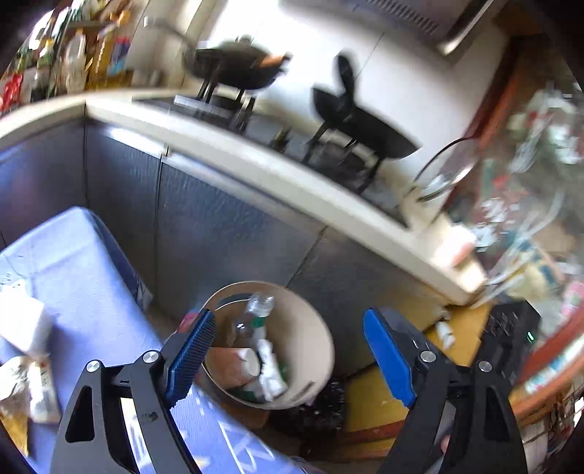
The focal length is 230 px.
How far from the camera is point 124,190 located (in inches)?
18.90

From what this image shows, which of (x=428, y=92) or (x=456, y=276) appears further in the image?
(x=428, y=92)

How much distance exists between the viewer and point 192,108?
1.473ft

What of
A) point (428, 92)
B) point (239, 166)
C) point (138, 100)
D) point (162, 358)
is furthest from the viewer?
point (428, 92)

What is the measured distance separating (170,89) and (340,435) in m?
1.43

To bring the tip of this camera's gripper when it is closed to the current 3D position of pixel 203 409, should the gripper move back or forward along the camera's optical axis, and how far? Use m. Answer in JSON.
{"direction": "forward", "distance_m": 0.041}

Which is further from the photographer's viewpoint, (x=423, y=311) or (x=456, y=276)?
(x=423, y=311)

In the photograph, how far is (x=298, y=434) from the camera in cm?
53.6

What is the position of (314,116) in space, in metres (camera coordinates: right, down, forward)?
(0.099, -0.510, 0.735)

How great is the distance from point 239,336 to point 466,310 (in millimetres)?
508

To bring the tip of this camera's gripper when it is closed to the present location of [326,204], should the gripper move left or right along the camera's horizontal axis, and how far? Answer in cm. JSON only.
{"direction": "right", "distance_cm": 6.4}

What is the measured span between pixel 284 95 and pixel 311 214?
2.032ft

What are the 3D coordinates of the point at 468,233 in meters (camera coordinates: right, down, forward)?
(0.384, -0.037, 0.363)

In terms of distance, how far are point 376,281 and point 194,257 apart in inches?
17.24

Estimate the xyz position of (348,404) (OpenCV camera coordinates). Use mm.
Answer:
(208, 531, 618)

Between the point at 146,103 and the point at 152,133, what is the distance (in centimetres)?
17.3

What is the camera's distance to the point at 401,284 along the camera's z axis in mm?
429

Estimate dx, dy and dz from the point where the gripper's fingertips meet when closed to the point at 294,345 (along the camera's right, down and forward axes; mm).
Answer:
(11, 135, 245)

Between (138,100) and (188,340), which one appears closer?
(188,340)

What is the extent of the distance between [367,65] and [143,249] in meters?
0.99

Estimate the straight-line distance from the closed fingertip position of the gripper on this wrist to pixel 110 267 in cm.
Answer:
25.1

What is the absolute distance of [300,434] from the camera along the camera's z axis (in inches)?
21.12

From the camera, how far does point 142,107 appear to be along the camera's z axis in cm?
37.5

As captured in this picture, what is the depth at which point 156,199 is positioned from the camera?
46.9cm

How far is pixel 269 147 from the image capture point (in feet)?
1.35

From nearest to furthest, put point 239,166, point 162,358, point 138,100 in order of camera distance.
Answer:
1. point 162,358
2. point 239,166
3. point 138,100

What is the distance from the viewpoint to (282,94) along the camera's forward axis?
712 millimetres
